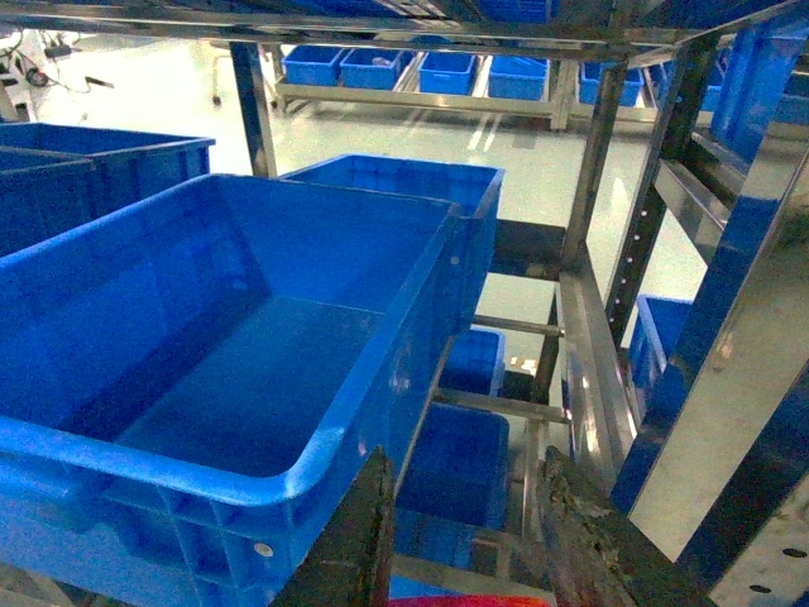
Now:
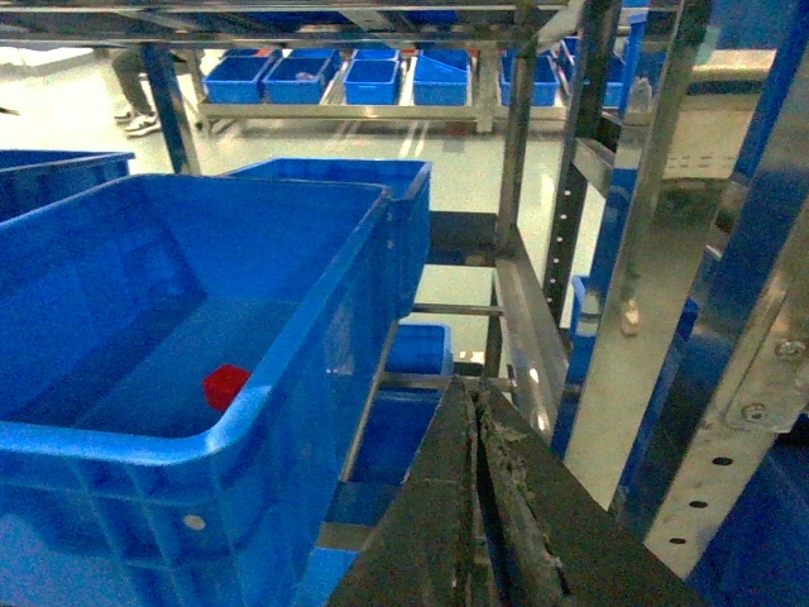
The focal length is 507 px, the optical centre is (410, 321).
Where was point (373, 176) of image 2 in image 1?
[442, 178]
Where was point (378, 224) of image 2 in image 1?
[446, 245]
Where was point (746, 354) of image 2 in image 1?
out of view
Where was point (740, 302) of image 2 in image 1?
out of view
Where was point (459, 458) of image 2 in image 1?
on the gripper
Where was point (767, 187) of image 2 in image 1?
out of view
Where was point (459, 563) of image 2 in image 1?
on the gripper
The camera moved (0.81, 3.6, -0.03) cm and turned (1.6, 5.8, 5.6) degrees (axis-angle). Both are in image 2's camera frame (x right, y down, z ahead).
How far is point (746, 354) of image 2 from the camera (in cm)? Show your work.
Same point in image 1: out of view, so can't triangulate
Estimated depth ≈ 28.5 cm
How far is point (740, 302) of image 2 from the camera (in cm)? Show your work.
Same point in image 1: out of view, so can't triangulate
Estimated depth ≈ 28.6 cm
